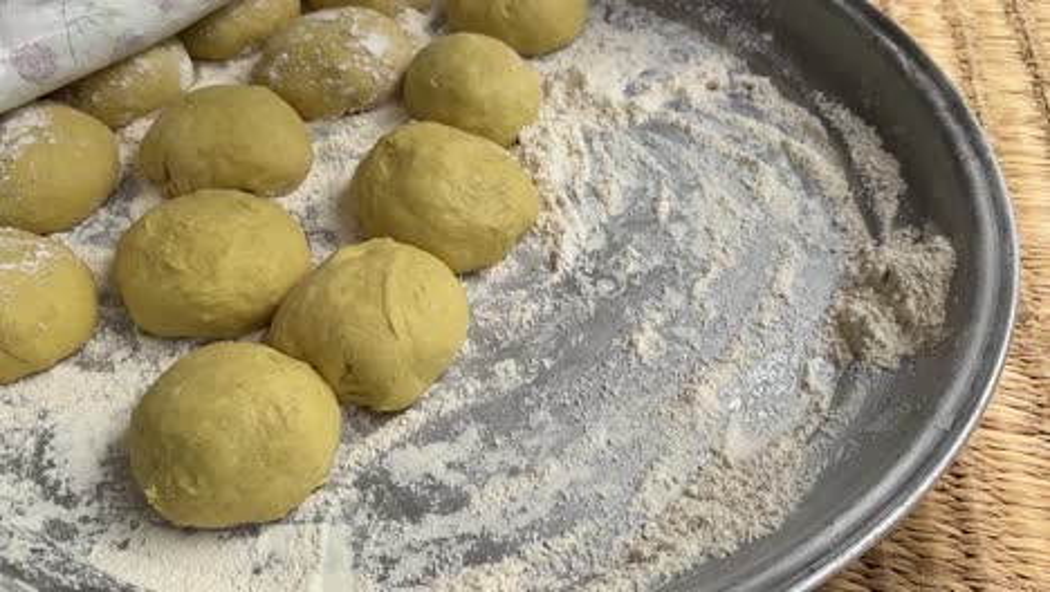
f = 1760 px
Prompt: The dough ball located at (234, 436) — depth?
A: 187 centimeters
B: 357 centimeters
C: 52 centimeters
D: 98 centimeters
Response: C: 52 centimeters

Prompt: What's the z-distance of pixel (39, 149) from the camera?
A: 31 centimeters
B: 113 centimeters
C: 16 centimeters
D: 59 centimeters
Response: D: 59 centimeters

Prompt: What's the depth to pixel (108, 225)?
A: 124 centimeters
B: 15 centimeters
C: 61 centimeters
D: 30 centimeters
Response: C: 61 centimeters

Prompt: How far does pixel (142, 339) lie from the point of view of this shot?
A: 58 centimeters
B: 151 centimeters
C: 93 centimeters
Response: A: 58 centimeters

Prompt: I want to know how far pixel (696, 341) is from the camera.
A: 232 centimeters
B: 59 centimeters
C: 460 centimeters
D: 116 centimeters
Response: B: 59 centimeters

